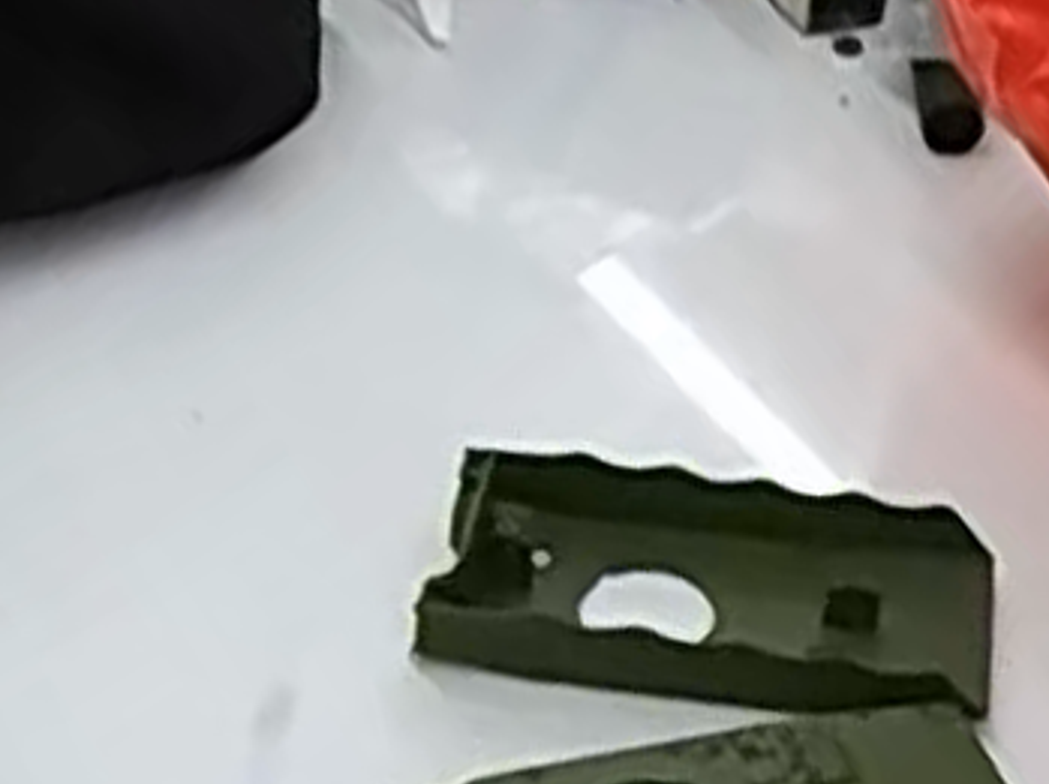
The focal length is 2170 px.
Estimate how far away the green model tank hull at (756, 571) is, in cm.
40.6
